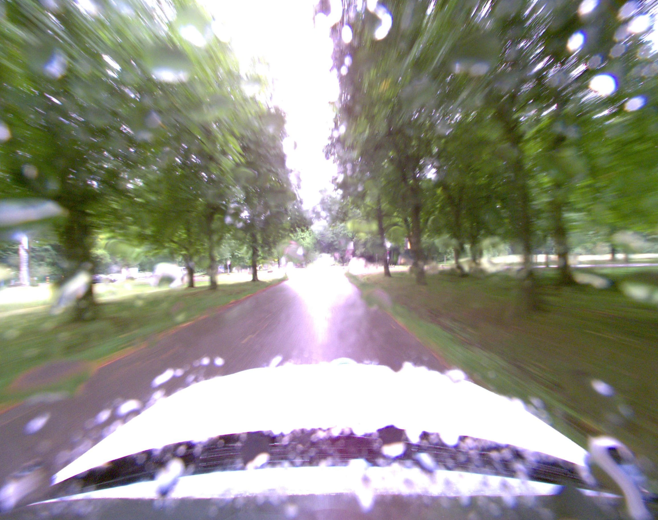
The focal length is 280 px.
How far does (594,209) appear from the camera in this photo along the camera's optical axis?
13.1 meters

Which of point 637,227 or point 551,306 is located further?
point 637,227

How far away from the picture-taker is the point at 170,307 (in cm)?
1101

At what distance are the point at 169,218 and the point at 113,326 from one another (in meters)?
11.1

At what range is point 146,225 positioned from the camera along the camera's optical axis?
15412 millimetres

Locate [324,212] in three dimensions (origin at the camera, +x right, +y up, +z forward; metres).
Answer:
(-0.41, 3.93, 23.39)

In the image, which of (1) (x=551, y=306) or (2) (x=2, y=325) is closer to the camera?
(1) (x=551, y=306)

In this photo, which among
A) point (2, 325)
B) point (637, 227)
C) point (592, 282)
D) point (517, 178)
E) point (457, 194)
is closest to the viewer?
point (517, 178)

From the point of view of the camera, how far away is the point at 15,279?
61.9 meters

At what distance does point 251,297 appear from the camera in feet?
41.4

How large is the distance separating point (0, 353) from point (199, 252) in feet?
72.1

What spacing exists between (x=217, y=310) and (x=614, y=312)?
1166 cm

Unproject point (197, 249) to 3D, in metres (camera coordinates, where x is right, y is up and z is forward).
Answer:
(-12.69, 1.00, 26.35)

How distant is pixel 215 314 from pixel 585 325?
9.31 metres

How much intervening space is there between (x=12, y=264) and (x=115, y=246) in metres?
76.9

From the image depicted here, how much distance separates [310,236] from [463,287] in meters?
63.2

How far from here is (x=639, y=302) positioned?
8055mm

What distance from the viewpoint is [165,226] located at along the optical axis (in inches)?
612

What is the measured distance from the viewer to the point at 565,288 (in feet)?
37.1

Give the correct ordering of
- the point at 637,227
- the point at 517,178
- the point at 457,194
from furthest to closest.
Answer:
the point at 457,194 > the point at 637,227 > the point at 517,178

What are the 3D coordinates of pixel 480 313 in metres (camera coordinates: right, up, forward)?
(4.50, -1.58, 8.27)

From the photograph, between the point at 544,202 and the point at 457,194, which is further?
the point at 457,194

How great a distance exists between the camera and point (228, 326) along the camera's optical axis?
22.3 feet
